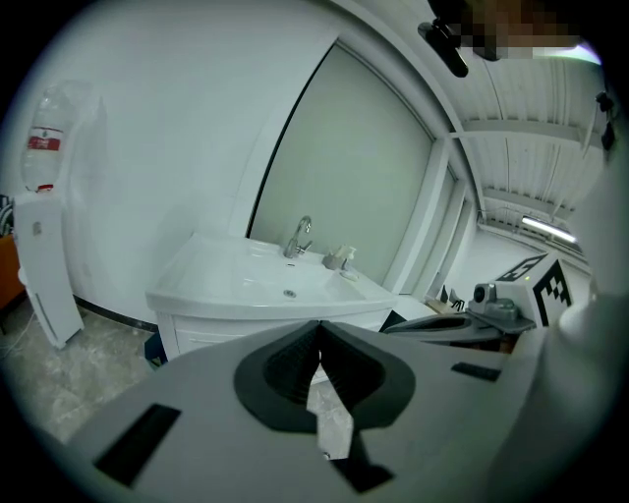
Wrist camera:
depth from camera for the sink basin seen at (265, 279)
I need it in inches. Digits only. 28.3
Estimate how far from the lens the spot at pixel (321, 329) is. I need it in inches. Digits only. 4.2
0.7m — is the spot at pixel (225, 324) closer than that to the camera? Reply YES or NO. YES
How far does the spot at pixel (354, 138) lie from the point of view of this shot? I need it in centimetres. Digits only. 95.8
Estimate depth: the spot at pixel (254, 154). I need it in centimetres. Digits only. 63.3
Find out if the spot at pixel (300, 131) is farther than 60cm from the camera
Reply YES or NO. YES
